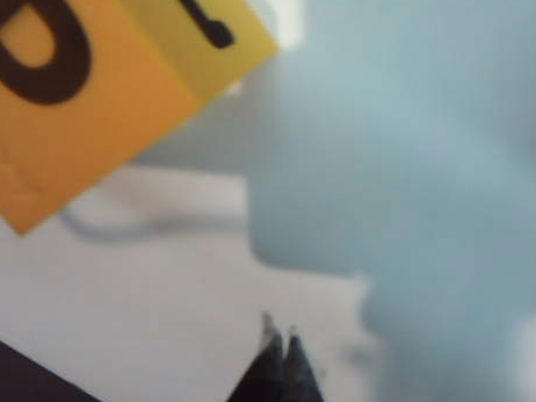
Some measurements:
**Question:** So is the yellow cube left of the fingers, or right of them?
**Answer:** left

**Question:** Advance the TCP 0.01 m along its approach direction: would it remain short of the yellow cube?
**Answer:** yes

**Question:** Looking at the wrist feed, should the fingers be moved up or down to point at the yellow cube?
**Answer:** up

